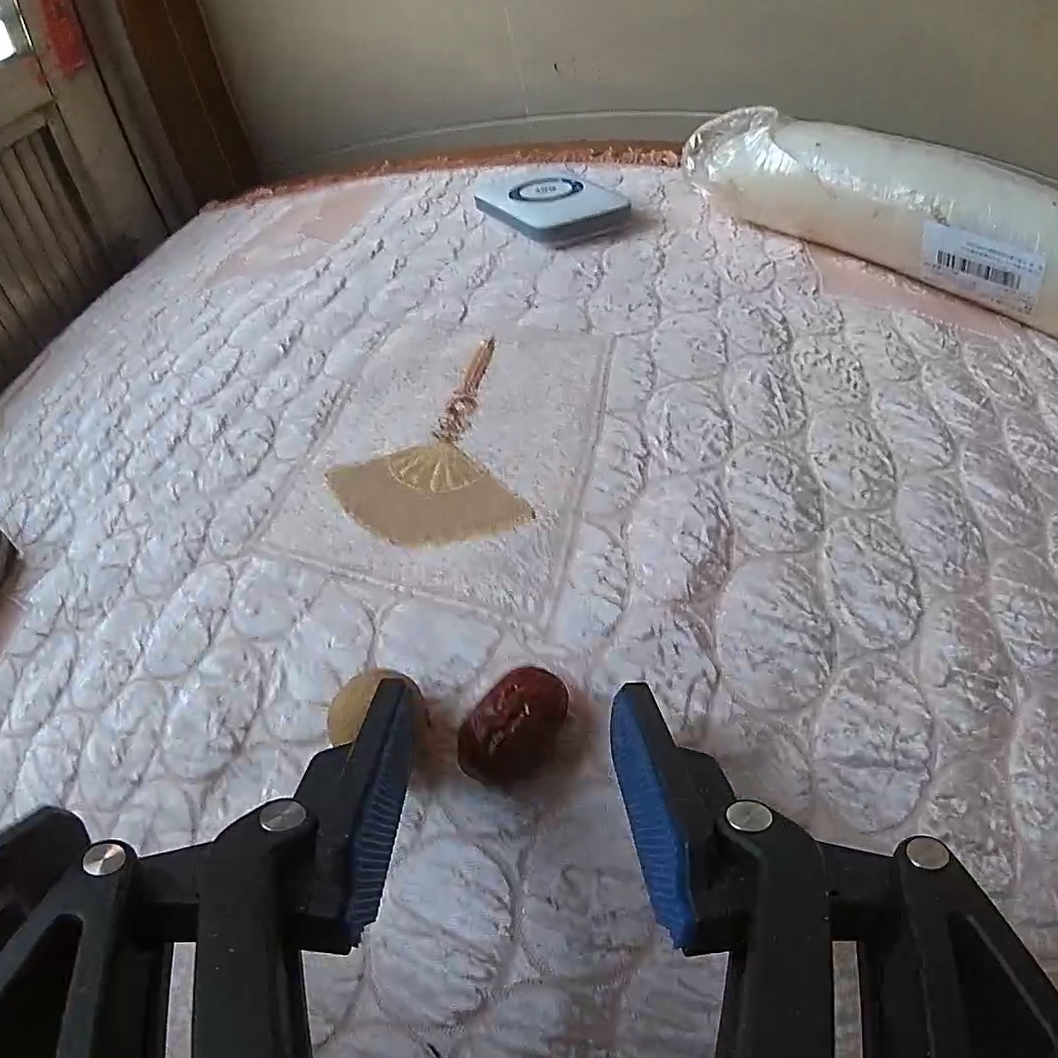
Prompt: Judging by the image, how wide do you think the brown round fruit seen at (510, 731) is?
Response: 19 millimetres

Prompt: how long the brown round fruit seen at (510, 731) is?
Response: 29 millimetres

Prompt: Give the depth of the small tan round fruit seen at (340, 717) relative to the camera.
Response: 135 millimetres

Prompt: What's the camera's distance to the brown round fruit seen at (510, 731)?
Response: 125 millimetres

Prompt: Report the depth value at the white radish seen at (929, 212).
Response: 183 millimetres

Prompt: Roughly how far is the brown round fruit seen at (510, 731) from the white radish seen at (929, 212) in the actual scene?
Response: 263 millimetres

